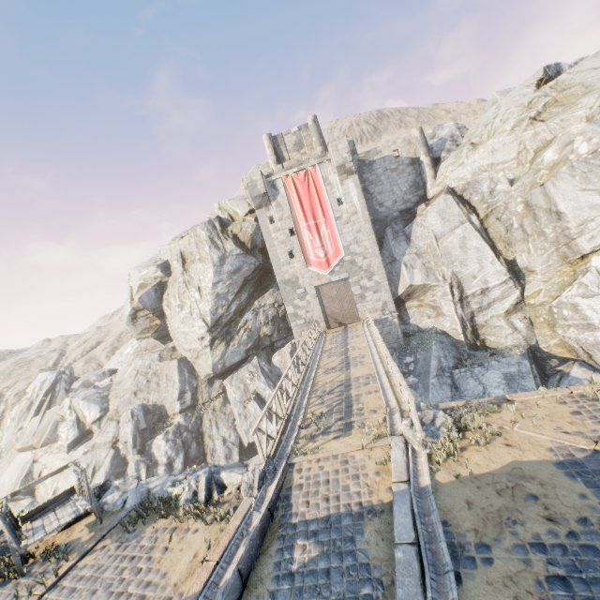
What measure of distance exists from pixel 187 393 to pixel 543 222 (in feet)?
99.5

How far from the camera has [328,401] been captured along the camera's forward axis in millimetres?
11570

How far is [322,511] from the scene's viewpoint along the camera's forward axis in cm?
676

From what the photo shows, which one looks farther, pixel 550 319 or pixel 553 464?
pixel 550 319

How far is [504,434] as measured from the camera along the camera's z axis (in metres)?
7.09

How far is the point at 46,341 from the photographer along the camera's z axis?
2635 inches

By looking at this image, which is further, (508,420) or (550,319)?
(550,319)

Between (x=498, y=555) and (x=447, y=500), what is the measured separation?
124 cm

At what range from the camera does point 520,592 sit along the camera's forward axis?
404 centimetres

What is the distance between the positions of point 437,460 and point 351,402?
432 cm

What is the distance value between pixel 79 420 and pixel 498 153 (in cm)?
4235

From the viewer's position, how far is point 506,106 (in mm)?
23531

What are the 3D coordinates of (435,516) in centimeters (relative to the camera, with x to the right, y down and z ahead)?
(245, 391, 542)

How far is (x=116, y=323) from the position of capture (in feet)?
213

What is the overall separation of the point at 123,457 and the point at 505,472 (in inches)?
1130

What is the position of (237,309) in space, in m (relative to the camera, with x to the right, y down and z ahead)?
(-5.74, 0.91, 27.61)

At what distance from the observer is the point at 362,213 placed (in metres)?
24.8

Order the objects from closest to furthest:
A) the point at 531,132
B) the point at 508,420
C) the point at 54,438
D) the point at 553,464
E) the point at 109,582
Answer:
the point at 553,464, the point at 109,582, the point at 508,420, the point at 531,132, the point at 54,438

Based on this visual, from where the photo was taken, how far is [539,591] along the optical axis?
3.98 meters

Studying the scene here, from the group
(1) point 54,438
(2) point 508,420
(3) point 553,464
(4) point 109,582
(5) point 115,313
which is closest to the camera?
(3) point 553,464

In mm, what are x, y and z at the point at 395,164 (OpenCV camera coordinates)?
(8519, -12129, 26859)

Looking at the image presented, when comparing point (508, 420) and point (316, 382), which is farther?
point (316, 382)

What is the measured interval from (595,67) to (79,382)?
52584mm
